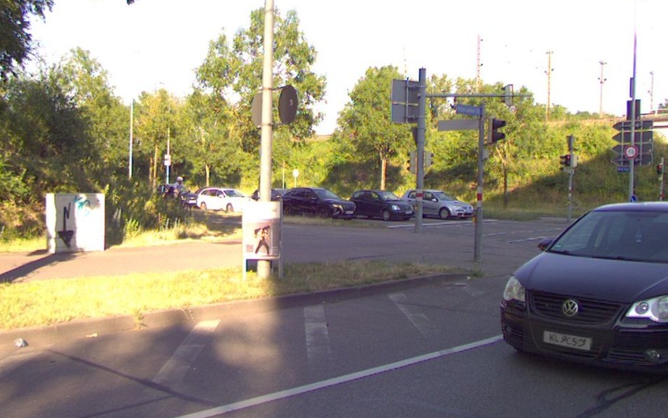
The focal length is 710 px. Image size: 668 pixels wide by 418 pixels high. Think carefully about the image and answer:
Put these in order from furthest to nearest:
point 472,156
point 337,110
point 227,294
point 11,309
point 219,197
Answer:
point 472,156 → point 337,110 → point 219,197 → point 227,294 → point 11,309

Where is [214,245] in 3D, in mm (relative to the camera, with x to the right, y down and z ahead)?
(-2657, 785, 15420)

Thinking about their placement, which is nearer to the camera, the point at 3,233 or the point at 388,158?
the point at 3,233

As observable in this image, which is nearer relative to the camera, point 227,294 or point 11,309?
point 11,309

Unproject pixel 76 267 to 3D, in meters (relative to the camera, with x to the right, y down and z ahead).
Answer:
(-4.17, 0.92, 10.98)

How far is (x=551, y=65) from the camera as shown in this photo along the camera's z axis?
7499 cm

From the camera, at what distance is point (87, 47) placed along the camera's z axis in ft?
162

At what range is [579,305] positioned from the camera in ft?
20.6

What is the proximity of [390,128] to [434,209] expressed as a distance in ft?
52.6

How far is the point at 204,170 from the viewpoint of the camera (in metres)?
74.9

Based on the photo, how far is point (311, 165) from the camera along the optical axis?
250ft

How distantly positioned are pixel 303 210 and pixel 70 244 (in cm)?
2132

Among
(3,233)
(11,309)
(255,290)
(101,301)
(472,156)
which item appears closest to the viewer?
(11,309)

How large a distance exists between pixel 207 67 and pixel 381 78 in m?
23.6

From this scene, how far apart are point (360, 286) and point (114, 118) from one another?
42.2 metres

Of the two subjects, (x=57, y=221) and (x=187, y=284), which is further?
(x=57, y=221)

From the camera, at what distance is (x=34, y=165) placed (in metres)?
17.6

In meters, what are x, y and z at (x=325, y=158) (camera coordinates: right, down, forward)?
(-1.12, -5.23, 76.60)

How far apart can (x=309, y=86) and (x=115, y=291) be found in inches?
963

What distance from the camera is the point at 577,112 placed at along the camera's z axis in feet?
198

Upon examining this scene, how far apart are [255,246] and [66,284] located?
3.10m

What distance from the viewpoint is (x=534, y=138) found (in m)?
48.3

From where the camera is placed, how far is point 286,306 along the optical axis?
30.6 feet
